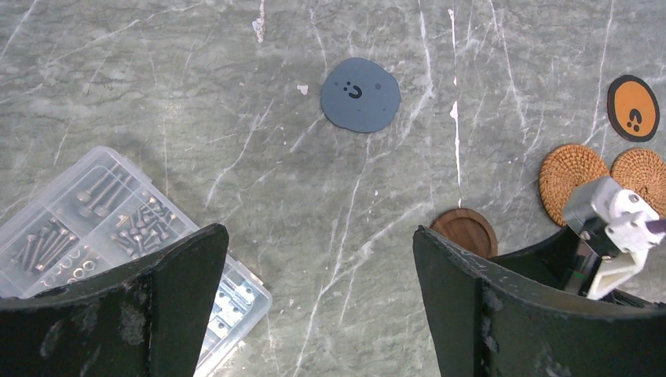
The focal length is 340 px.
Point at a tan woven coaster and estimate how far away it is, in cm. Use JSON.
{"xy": [574, 165], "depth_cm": 41.9}
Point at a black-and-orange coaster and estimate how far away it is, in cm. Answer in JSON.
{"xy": [632, 100], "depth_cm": 44.8}
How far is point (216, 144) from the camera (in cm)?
34.0
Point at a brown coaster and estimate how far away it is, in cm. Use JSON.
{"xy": [461, 224], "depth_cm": 38.2}
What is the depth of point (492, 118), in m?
0.405
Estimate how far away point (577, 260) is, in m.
0.288
